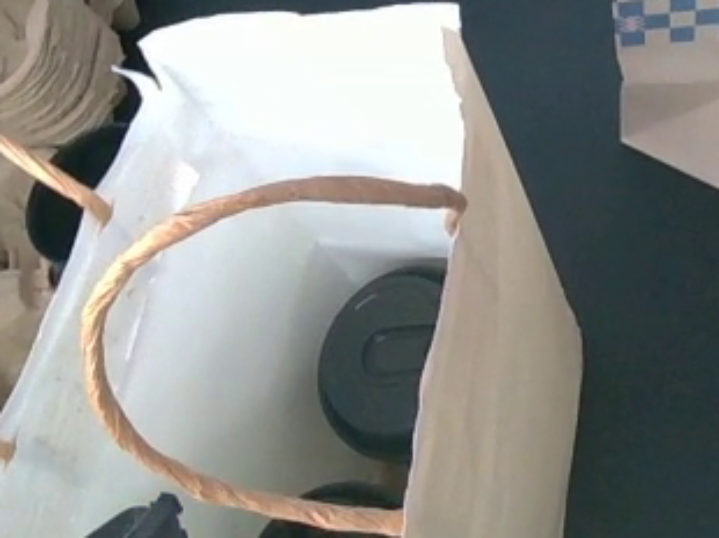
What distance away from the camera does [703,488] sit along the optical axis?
0.43 m

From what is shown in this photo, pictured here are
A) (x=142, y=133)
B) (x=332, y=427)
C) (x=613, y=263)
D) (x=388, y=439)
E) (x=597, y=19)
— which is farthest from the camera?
(x=597, y=19)

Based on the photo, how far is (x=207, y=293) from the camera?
0.35 metres

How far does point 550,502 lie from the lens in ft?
1.30

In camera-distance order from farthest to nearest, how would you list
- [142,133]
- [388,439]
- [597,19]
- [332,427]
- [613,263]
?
[597,19] → [613,263] → [332,427] → [388,439] → [142,133]

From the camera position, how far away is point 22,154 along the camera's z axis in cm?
26.7

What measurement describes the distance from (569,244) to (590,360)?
7.0 centimetres

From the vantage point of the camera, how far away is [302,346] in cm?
41.7

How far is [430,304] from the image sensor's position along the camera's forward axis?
0.40m

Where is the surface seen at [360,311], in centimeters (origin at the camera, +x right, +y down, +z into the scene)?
(0.1, 1.9, 41.0)

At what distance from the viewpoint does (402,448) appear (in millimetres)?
385

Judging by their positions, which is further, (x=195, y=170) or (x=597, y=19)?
(x=597, y=19)

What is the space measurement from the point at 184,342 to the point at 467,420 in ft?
0.46

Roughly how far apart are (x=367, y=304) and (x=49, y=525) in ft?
0.58

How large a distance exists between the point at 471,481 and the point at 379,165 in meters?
0.13

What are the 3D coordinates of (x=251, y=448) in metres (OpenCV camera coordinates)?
(-0.043, 0.073, 0.381)

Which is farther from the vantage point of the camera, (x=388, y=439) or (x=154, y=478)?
(x=388, y=439)

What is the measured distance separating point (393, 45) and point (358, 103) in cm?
3.1

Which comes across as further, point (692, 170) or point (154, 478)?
point (692, 170)

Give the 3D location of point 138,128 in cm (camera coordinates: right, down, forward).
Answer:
(-7.2, -4.6, 30.6)

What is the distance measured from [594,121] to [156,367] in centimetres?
32.2

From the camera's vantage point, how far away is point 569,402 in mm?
426

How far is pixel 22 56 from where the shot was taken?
0.63 m
